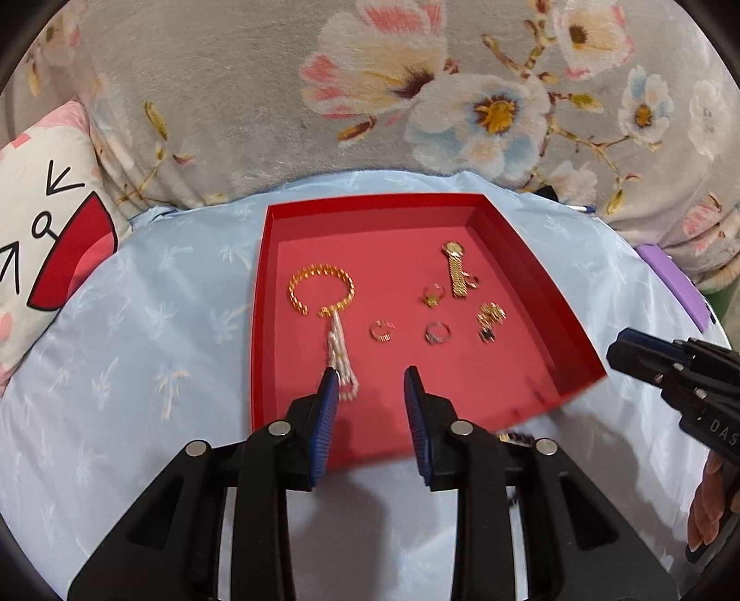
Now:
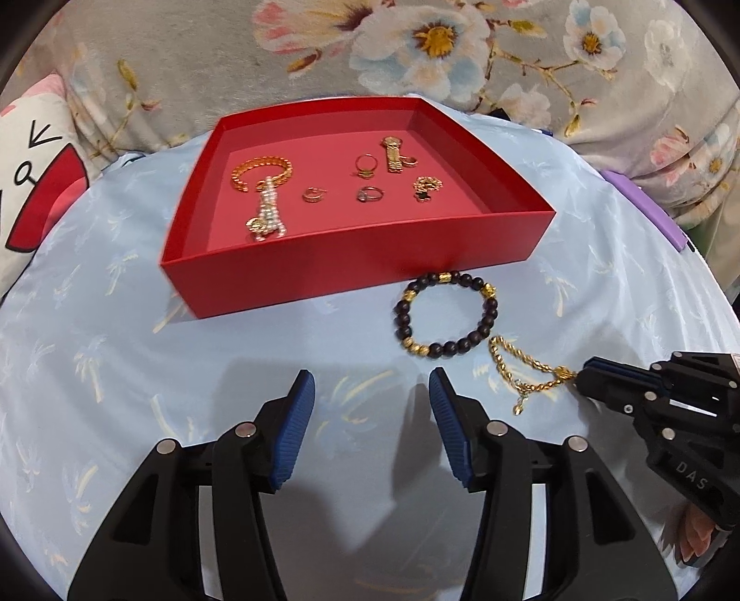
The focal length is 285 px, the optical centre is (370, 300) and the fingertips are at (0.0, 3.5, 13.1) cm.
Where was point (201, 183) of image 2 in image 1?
[263, 303]
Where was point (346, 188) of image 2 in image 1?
[414, 325]
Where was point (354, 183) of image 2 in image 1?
[422, 316]
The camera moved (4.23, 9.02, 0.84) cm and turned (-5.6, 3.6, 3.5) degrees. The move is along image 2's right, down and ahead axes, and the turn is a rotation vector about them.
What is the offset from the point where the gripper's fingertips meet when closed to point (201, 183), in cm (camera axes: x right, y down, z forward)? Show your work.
Match in image 1: (263, 303)
Lens distortion: too large to triangulate
Estimated depth ~ 18.0 cm
Right of the camera ~ -13.1 cm
Down from the camera ~ -9.1 cm
Offset = (right, down, depth) - fingertips = (-13.1, -9.1, 18.0) - (0.0, 3.5, 13.1) = (-13.1, -12.6, 4.9) cm
If I closed now, would that point be between the fingertips? no
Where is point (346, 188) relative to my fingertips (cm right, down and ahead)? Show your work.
Match in image 1: (414, 325)
Lens distortion: small
Without the rotation = (414, 325) rotated by (5.6, -3.6, -3.5) degrees = (396, 295)
Shift in y = 295 - 188 = 107 px
Pixels from centre = 295 - 300 = -5 px
Depth = (focal length * move down - pixels from centre * move ahead) / shift = (285 * 9.02 - (-5) * 0.84) / 107 = (2570.7 - (-4.2)) / 107 = 2574.9 / 107 = 24.1 cm
Right of the camera ~ -2.1 cm
Down from the camera ~ -10.0 cm
Offset = (right, down, depth) - fingertips = (-2.1, -10.0, 24.1) - (0.0, 3.5, 13.1) = (-2.1, -13.5, 11.0) cm
If I closed now, would that point be between the fingertips? no
